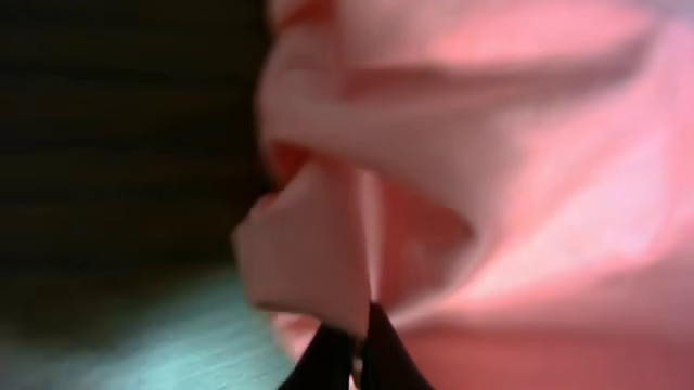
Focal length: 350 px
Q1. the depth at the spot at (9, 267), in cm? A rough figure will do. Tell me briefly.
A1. Looking through the camera, the spot at (9, 267) is about 8 centimeters away.

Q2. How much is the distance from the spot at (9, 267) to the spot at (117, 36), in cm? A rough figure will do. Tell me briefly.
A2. A string stretched from the spot at (9, 267) to the spot at (117, 36) would measure 6 centimeters.

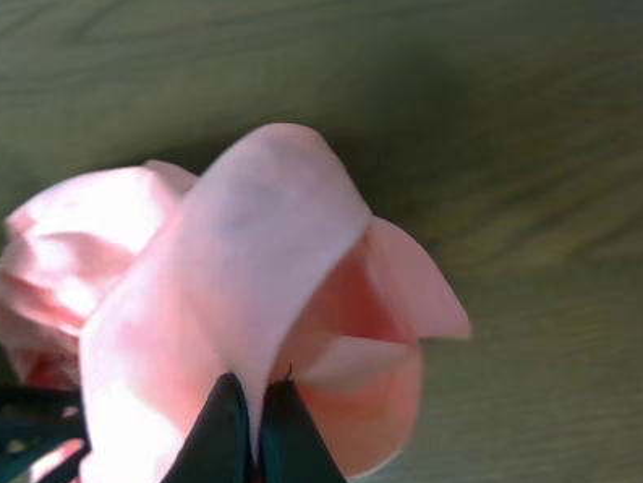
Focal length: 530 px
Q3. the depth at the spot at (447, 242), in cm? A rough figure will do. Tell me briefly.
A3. Looking through the camera, the spot at (447, 242) is about 34 centimeters away.

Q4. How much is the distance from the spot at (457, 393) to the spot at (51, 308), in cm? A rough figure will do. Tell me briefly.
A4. A string stretched from the spot at (457, 393) to the spot at (51, 308) would measure 25 centimeters.

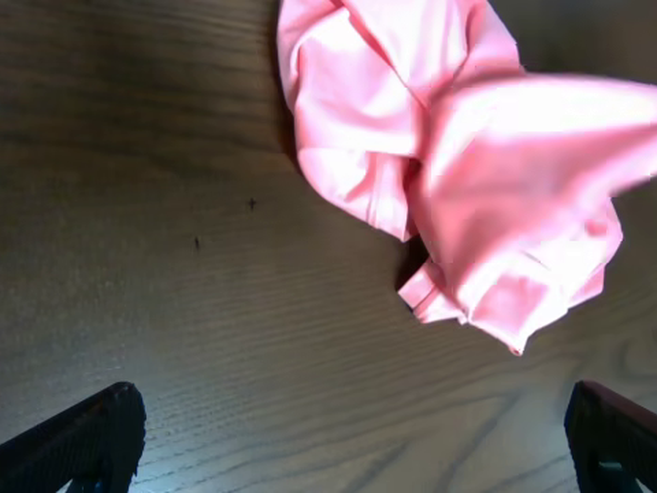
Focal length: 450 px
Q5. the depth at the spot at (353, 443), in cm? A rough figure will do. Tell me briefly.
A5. Looking through the camera, the spot at (353, 443) is about 27 centimeters away.

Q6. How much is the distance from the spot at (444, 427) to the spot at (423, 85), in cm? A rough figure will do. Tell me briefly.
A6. A string stretched from the spot at (444, 427) to the spot at (423, 85) would measure 22 centimeters.

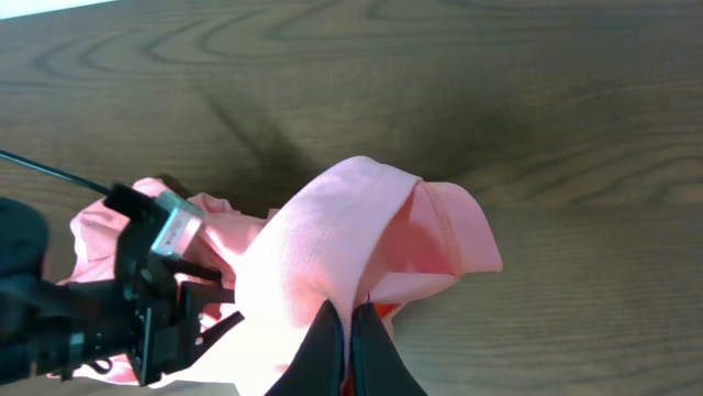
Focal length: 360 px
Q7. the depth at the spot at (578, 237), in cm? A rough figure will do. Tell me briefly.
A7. Looking through the camera, the spot at (578, 237) is about 33 centimeters away.

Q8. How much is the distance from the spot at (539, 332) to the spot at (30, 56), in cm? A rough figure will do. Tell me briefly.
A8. A string stretched from the spot at (539, 332) to the spot at (30, 56) would measure 80 centimeters.

